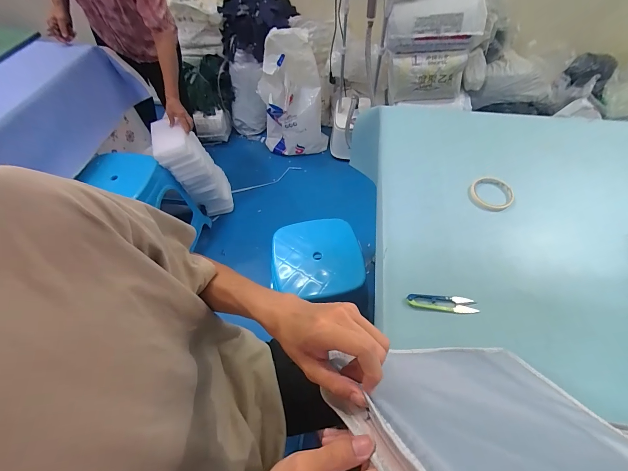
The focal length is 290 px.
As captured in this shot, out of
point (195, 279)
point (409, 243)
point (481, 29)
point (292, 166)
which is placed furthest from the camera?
point (292, 166)

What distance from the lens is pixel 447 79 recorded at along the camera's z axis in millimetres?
1401

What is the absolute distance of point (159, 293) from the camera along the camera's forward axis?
0.314m

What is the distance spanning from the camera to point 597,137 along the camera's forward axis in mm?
761

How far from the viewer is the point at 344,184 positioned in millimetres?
1539

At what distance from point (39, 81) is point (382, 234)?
133.5 cm

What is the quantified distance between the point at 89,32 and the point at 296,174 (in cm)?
109.6

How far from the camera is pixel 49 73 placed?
105.4 cm

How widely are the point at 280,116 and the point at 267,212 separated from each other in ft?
1.828

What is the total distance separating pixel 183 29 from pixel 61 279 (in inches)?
80.08

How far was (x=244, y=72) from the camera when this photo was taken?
1.767m

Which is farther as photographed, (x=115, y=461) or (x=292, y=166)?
(x=292, y=166)

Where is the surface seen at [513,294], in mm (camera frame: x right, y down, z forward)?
(360, 107, 522)

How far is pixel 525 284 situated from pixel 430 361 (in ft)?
0.994

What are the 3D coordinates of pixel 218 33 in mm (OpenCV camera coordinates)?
(-563, -1197, 1726)

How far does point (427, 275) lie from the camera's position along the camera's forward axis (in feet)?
1.769

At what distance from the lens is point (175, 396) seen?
0.318 metres

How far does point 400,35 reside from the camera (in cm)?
128.3

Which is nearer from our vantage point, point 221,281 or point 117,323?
point 117,323

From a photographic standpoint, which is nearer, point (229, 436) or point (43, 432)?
point (43, 432)

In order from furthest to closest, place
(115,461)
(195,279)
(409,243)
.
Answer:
(409,243)
(195,279)
(115,461)

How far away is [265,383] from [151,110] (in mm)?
1318

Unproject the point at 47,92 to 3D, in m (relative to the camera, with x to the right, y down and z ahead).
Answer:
(-0.971, -0.520, 1.066)
